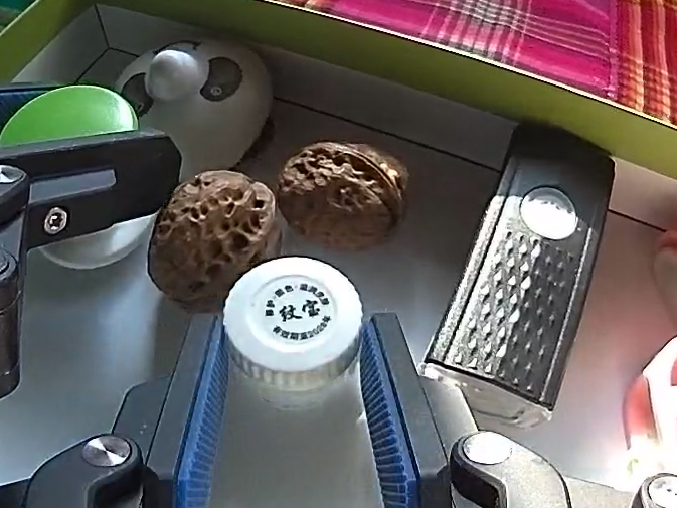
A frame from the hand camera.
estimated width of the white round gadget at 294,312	25 millimeters
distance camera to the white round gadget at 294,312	115 millimeters
